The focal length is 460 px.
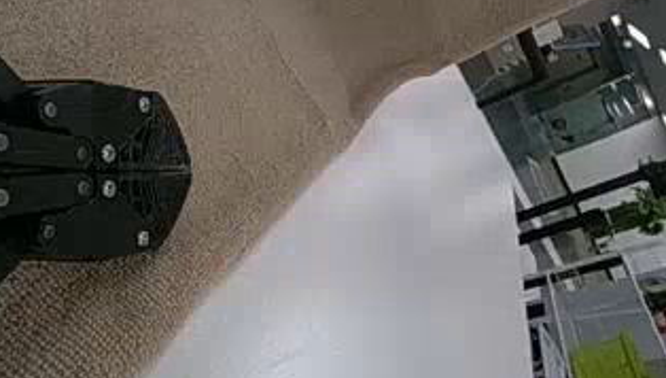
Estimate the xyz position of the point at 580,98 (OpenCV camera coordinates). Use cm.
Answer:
(467.7, -170.6, 849.0)

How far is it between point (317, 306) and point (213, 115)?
0.118m

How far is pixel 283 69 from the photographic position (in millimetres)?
323

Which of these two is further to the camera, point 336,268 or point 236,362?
point 336,268

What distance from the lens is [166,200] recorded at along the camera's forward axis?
0.584 feet

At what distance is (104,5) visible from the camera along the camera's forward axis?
0.711 ft

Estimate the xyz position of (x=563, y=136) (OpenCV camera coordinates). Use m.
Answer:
(4.507, -1.018, 8.837)

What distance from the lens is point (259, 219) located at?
24.5cm

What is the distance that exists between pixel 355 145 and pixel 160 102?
0.705 feet

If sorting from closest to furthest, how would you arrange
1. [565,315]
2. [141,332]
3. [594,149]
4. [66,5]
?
[141,332]
[66,5]
[565,315]
[594,149]

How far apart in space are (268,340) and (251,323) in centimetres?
1.2

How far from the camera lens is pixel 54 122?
0.129m

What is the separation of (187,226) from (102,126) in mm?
75

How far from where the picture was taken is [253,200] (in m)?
0.249

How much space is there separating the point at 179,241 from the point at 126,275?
0.029 meters

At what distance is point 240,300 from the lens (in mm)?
211

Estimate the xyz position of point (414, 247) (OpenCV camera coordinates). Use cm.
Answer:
(6.9, 4.9, 39.2)

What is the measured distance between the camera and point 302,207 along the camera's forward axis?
28.0 cm

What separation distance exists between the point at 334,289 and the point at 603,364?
4.940 ft

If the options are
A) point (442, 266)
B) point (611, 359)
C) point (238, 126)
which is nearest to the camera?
point (238, 126)

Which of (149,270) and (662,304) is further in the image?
(662,304)

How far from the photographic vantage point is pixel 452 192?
548 millimetres
